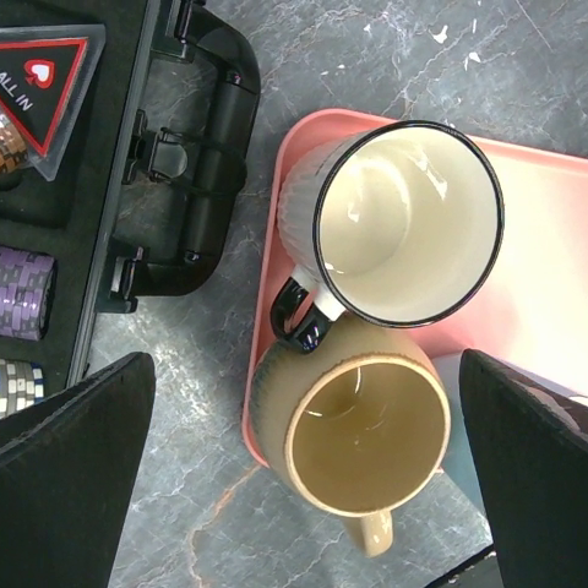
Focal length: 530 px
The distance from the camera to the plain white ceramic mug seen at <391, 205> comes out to 31.4cm.
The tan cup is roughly 10.3cm across.
